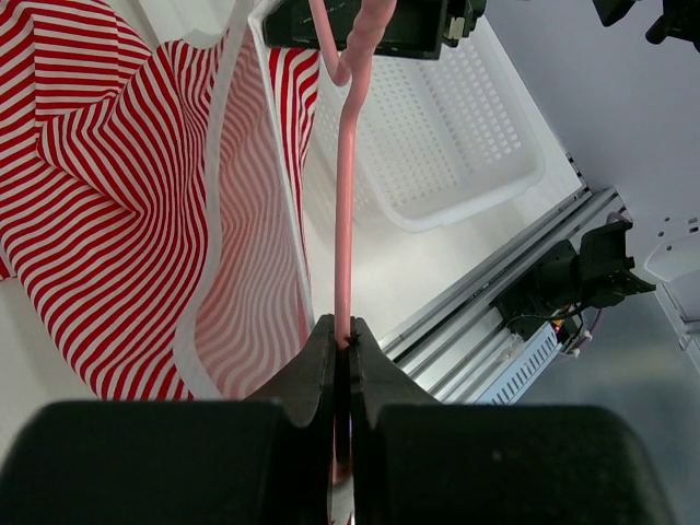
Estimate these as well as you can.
- Between the surface at <442, 388> and the surface at <83, 119>, which is nearer the lens? Reply in plain English.
- Of the two, the surface at <83, 119> and the surface at <442, 388>, the one nearest the camera is the surface at <442, 388>.
- Can you tell how far the surface at <22, 253> is from the camera? Reply in plain English.
- Looking through the camera, the surface at <22, 253> is about 30.5 centimeters away.
- Which is nearest the camera out of the surface at <26, 365> and the surface at <408, 240>? Reply in plain English.
- In the depth comparison of the surface at <26, 365> and the surface at <408, 240>, the closer one is the surface at <26, 365>.
- How far away from the viewer does the surface at <53, 197> sit? Reply in plain English.
- The surface at <53, 197> has a depth from the camera of 32.0 centimeters.
- What's the depth to the surface at <182, 72>? Reply in plain English.
- In camera coordinates, the surface at <182, 72> has a depth of 28.3 centimeters.
- How far from the surface at <53, 197> is the surface at <83, 119>? Reply in plain English.
- As the crow flies, the surface at <83, 119> to the surface at <53, 197> is 6.4 centimeters.
